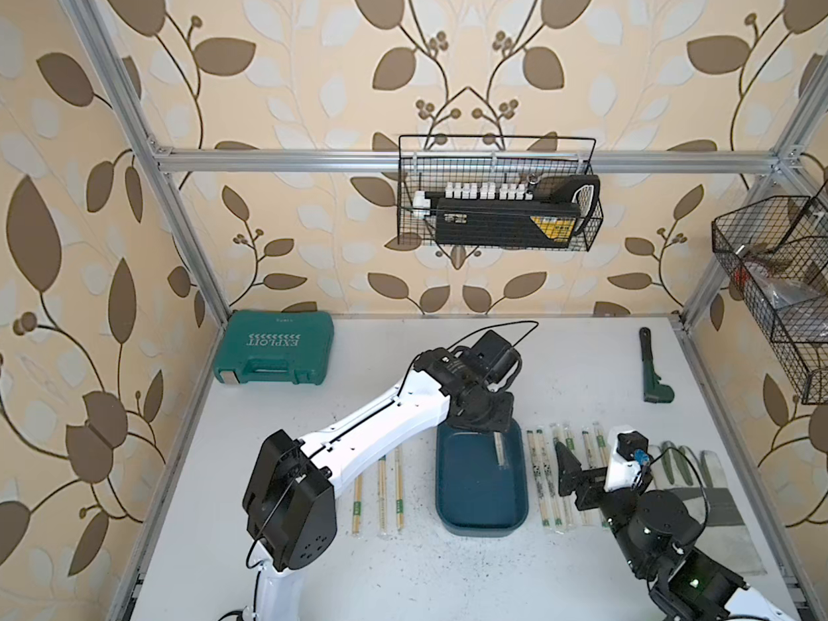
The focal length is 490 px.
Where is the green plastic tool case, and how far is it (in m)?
(293, 347), 1.110 m
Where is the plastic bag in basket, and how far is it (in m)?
(781, 289), 0.746 m
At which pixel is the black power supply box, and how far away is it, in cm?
(461, 223), 85.0 cm
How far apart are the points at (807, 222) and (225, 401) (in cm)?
117.2
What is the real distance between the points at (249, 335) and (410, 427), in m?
0.702
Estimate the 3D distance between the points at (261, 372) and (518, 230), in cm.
63.8
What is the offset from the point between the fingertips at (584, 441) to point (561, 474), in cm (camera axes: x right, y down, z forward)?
-4.6, 4.4, -3.2
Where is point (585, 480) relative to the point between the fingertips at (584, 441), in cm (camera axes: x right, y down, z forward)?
-2.5, 4.2, -8.1
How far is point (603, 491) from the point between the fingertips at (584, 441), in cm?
10.3
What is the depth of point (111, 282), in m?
0.847
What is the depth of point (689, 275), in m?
1.164
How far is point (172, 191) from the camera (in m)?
0.983
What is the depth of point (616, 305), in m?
1.245
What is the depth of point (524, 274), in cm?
116.0
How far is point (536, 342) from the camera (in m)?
1.193
